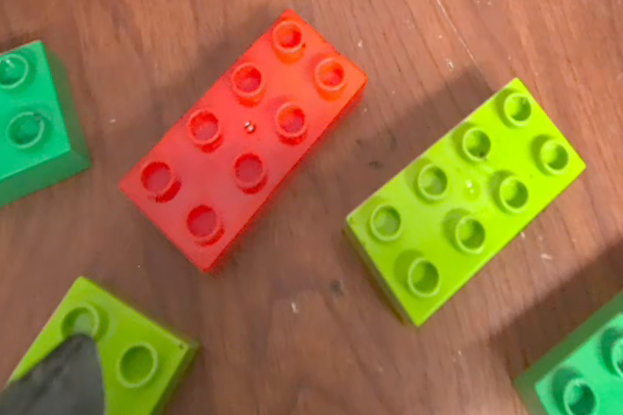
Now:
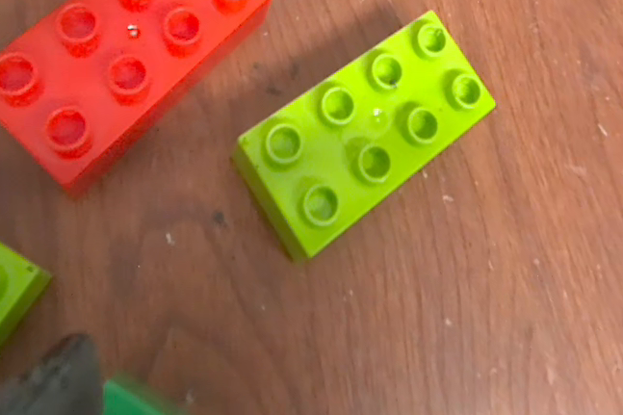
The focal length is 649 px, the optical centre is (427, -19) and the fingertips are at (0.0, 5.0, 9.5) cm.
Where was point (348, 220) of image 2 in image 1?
[449, 289]
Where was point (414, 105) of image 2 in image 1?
[505, 175]
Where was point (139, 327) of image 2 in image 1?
[274, 390]
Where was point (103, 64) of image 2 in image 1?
[227, 161]
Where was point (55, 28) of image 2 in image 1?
[186, 132]
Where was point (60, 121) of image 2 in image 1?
[196, 215]
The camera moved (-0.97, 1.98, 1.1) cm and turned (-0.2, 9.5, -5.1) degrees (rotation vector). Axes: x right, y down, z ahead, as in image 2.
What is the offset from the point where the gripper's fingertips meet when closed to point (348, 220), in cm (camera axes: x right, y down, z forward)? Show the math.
Match in image 1: (449, 289)
Lens distortion: small, but non-square pixels can throw off triangulation
Depth: about 15.5 cm
Right of the camera: about -1.9 cm
Down from the camera: about 5.3 cm
From the fingertips = (right, down, depth) - fingertips = (-1.9, 5.3, 15.5) - (0.0, 5.0, 9.5) = (-1.9, 0.3, 6.0) cm
Is that point where the fingertips would close? no
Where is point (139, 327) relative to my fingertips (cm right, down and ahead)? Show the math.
Match in image 1: (274, 390)
Lens distortion: small, but non-square pixels can throw off triangulation
Depth: about 15.0 cm
Right of the camera: about -6.7 cm
Down from the camera: about 7.5 cm
From the fingertips = (right, down, depth) - fingertips = (-6.7, 7.5, 15.0) - (0.0, 5.0, 9.5) = (-6.7, 2.5, 5.5) cm
Is that point where the fingertips would close? no
